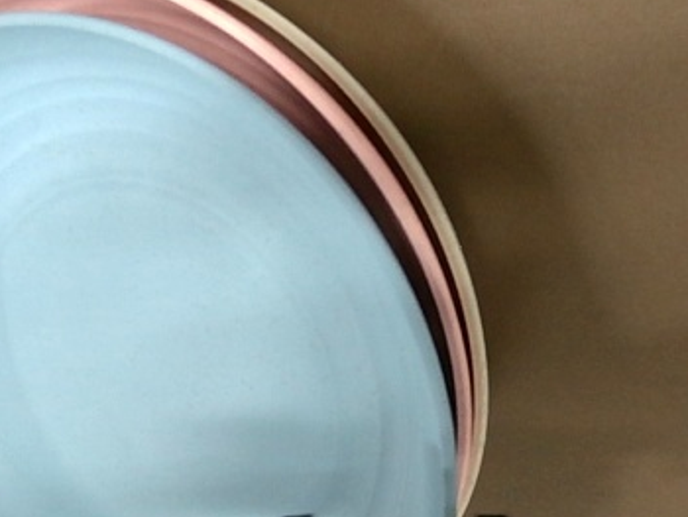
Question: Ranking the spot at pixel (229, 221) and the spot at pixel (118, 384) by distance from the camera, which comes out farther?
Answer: The spot at pixel (118, 384).

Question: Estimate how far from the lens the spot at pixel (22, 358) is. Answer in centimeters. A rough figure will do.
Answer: Roughly 23 centimetres.

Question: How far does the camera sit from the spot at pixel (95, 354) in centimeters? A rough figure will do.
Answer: Roughly 22 centimetres.

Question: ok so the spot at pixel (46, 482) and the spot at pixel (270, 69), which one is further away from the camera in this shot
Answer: The spot at pixel (46, 482).

